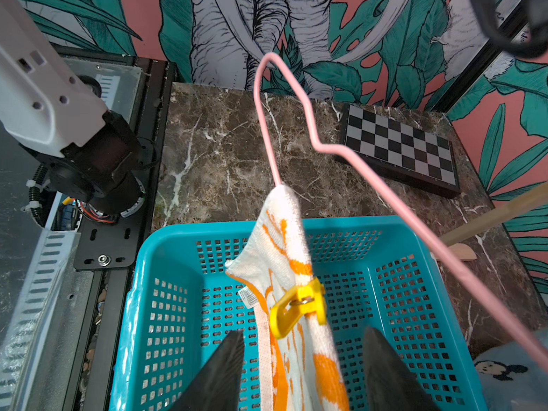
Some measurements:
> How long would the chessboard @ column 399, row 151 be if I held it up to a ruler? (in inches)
Best guess, 10.8 inches.
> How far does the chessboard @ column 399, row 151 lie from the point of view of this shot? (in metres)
It's roughly 0.506 metres from the lens.
